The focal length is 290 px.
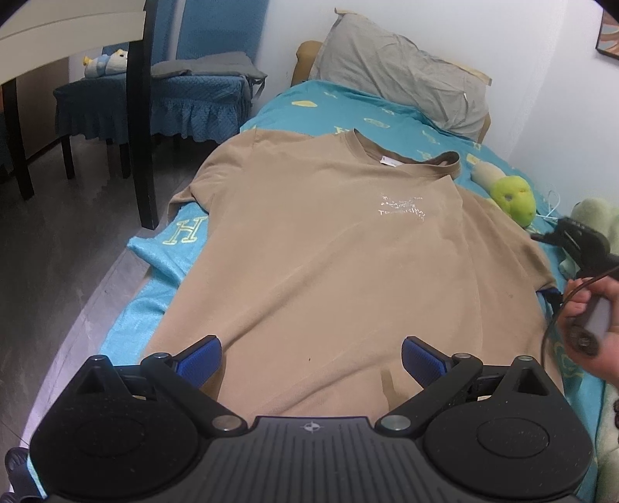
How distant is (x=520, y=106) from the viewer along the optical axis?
0.948 m

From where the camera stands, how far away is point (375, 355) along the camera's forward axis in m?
0.195

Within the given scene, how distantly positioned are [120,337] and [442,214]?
1.190ft

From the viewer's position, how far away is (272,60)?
978 mm

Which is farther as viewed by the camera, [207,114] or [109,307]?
[207,114]

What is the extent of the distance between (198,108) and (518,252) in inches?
36.49

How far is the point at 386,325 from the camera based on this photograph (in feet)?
0.704

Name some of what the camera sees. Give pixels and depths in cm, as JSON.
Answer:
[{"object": "blue-covered chair", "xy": [163, 101], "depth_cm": 72.2}, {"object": "teal sheet", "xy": [186, 232], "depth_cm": 26.9}, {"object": "pillow", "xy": [402, 70], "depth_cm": 78.3}]

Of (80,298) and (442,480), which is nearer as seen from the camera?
(442,480)

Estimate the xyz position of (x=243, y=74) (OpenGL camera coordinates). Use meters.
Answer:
(-0.227, 0.647, -0.772)

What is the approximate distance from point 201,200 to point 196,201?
0.039 feet

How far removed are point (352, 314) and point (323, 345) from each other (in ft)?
0.121

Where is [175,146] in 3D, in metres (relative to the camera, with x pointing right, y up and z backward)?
(-0.640, 0.585, -1.160)

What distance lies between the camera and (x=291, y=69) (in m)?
1.001

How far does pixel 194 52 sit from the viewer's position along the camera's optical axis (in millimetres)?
888

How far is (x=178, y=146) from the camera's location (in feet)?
3.830

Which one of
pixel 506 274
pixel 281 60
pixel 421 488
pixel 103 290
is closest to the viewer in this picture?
pixel 421 488

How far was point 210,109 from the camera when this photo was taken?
78.0 centimetres
